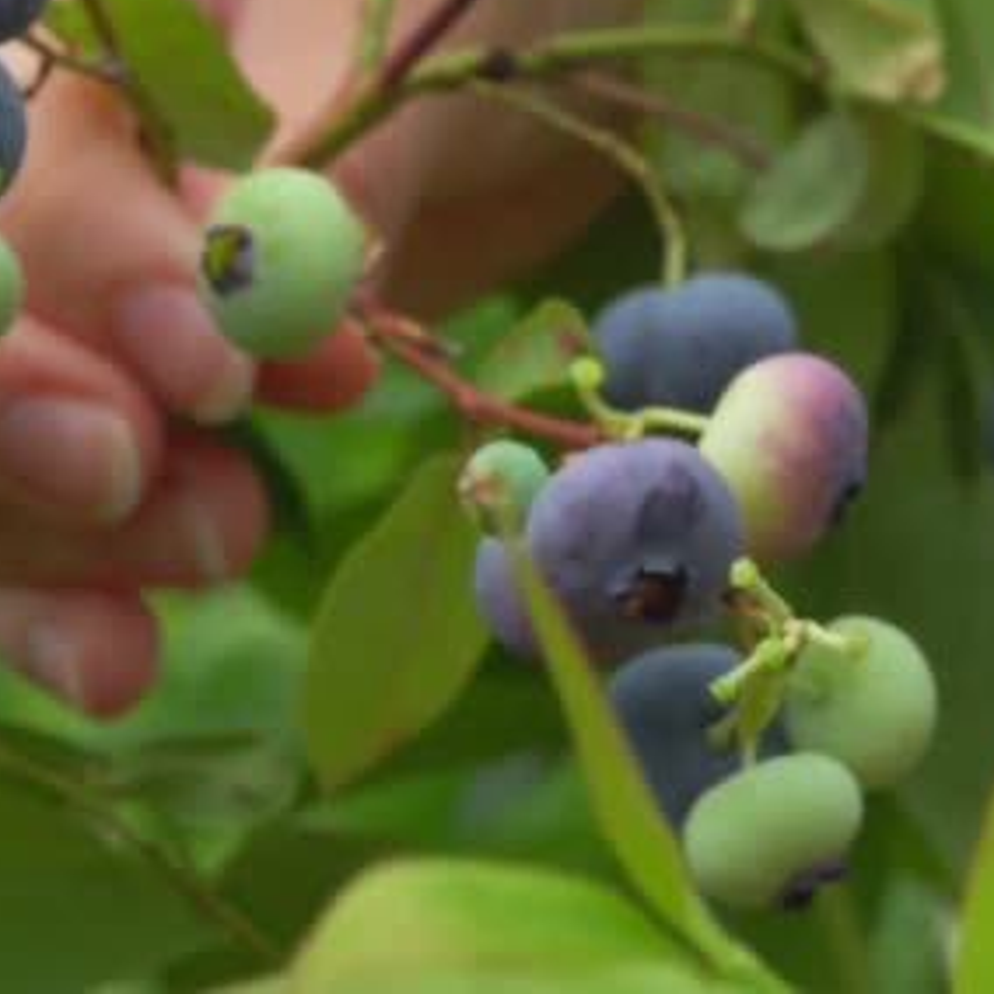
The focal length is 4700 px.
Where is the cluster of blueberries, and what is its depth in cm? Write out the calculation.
Position in the image: (684, 561)
Edge pixels: (635, 295), (803, 904)
Span in the image = √((803 - 635)² + (904 - 295)²) = 632 px
Real span ≈ 4.0 cm
Distance = focal length × real span / span in the image = 4700 × 4.0 / 632 = 29.7 cm
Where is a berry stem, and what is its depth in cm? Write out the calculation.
Position in the image: (614, 155)
Edge pixels: (474, 82), (684, 236)
Span in the image = √((684 - 474)² + (236 - 82)²) = 260 px
Real span ≈ 2.0 cm
Distance = focal length × real span / span in the image = 4700 × 2.0 / 260 = 36.2 cm
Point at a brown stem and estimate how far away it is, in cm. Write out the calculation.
Position in the image: (460, 386)
Edge pixels: (355, 316), (589, 446)
Span in the image = √((589 - 355)² + (446 - 316)²) = 268 px
Real span ≈ 1.9 cm
Distance = focal length × real span / span in the image = 4700 × 1.9 / 268 = 33.3 cm
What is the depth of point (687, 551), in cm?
28.9
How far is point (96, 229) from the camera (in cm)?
36.0
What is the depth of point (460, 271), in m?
0.430
